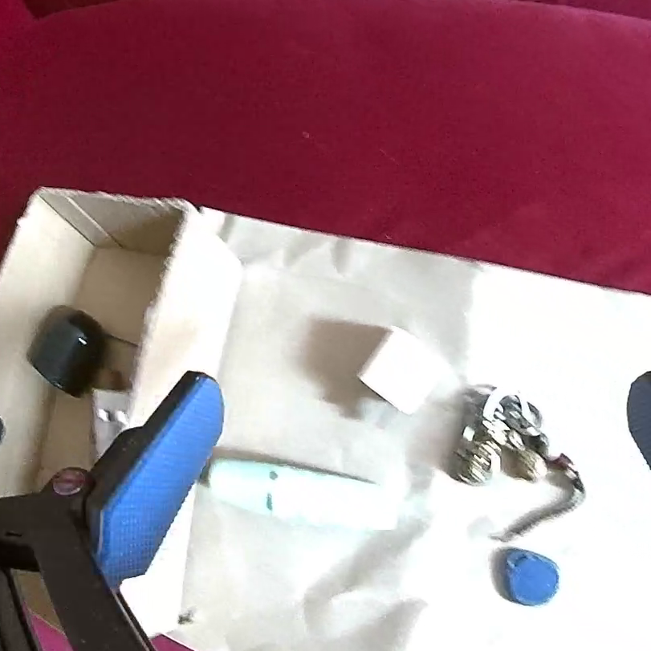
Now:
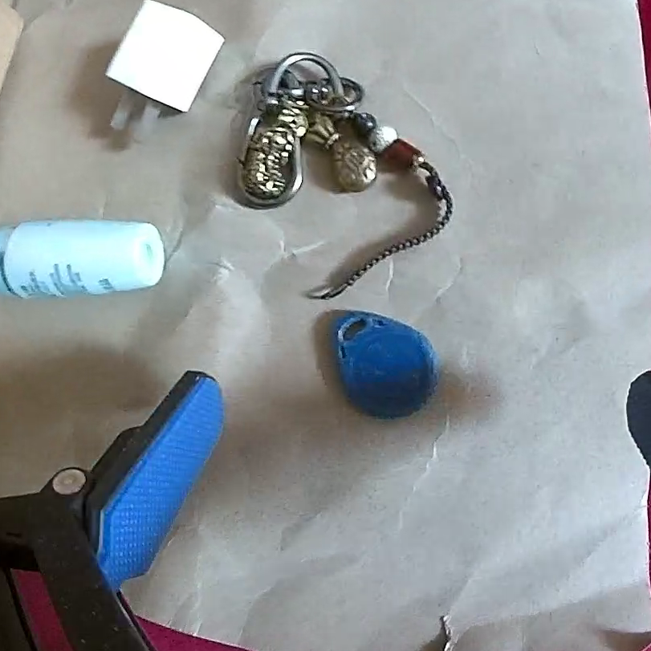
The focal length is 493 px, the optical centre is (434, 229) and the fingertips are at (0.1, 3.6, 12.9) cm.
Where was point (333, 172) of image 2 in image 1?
[515, 467]
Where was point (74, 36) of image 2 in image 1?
[298, 301]
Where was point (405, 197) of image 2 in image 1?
[557, 484]
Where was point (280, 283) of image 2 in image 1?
[476, 530]
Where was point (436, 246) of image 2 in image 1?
[570, 514]
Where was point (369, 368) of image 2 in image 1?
[525, 581]
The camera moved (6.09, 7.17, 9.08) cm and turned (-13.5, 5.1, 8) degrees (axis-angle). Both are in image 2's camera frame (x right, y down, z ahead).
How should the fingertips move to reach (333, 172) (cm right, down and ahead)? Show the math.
Same point in image 1: (515, 467)
Lens distortion: too large to triangulate
Depth: about 14.4 cm
Right of the camera = (x - centre x) * depth / focal length = (333 - 434) * 14.4 / 493 = -3.0 cm
Down from the camera = (y - centre y) * depth / focal length = (172 - 229) * 14.4 / 493 = -1.7 cm
Offset = (right, down, depth) - fingertips = (-3.0, -1.7, 14.4) - (0.1, 3.6, 12.9) = (-3.1, -5.3, 1.5) cm
If I closed now, would that point be between the fingertips? no
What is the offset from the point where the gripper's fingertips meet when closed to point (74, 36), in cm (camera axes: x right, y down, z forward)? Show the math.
Same point in image 1: (298, 301)
Lens distortion: too large to triangulate
Depth: about 15.5 cm
Right of the camera: about -15.2 cm
Down from the camera: about -8.2 cm
Offset = (right, down, depth) - fingertips = (-15.2, -8.2, 15.5) - (0.1, 3.6, 12.9) = (-15.3, -11.8, 2.6) cm
If I closed now, would that point be between the fingertips? no
